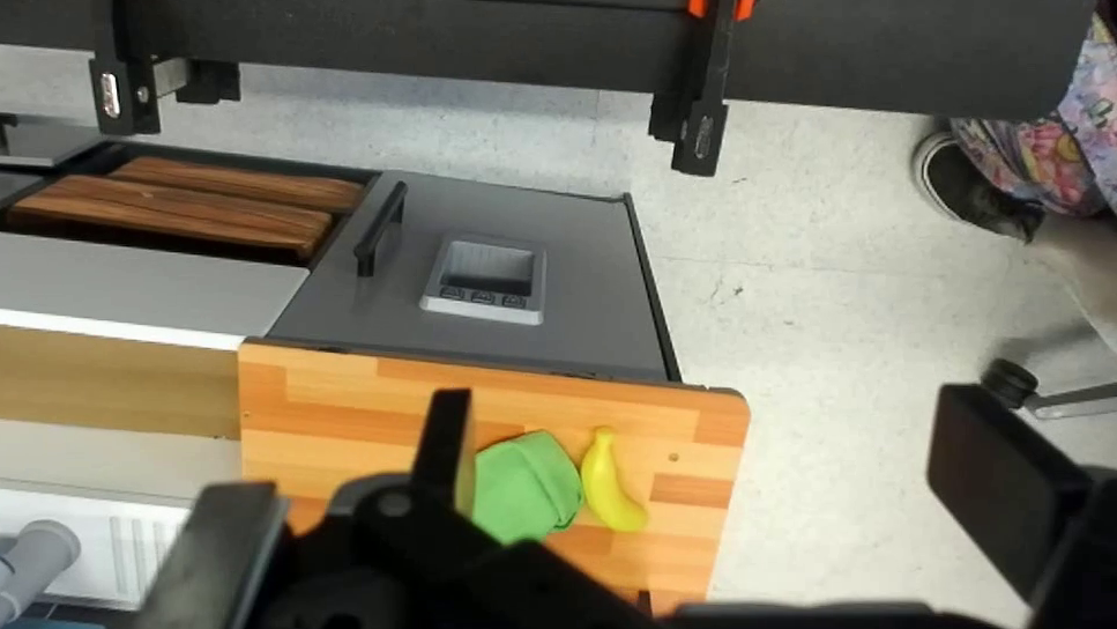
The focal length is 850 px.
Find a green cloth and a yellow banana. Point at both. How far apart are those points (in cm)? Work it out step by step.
Green cloth: pixel (526, 505), depth ≈ 64.1 cm
Yellow banana: pixel (624, 515), depth ≈ 64.9 cm
Difference across the image ≈ 7.5 cm
Depth difference = 64.9 - 64.1 = 0.8 cm
Total distance = √(difference across the image² + depth difference²) = √(7.5² + 0.8²) = 7.5 cm
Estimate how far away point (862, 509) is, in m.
1.35
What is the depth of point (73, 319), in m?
0.65
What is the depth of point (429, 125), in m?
1.12
